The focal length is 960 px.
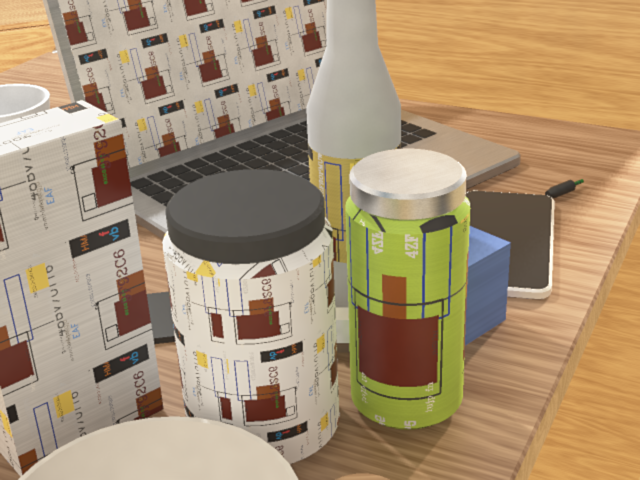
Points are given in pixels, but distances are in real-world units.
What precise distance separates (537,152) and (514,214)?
14.4 centimetres

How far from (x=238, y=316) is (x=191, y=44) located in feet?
1.46

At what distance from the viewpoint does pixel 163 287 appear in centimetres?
69.2

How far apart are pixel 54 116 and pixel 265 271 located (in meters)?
0.14

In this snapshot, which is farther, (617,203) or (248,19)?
(248,19)

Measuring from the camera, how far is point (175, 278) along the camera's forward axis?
1.562ft

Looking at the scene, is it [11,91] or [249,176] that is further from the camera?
[11,91]

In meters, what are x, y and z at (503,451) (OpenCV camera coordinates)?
(0.100, 0.116, 0.526)

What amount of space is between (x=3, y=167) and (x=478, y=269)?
291 mm

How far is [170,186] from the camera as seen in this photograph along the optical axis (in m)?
0.81

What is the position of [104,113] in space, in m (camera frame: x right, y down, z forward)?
(-0.109, -0.064, 0.489)

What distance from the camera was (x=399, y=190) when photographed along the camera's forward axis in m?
0.48

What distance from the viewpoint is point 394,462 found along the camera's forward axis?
0.52 metres

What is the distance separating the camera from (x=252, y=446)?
1.577 ft

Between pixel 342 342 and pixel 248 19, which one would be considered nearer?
pixel 342 342

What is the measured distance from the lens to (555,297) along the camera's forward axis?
0.66m

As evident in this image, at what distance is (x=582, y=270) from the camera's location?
0.69 meters
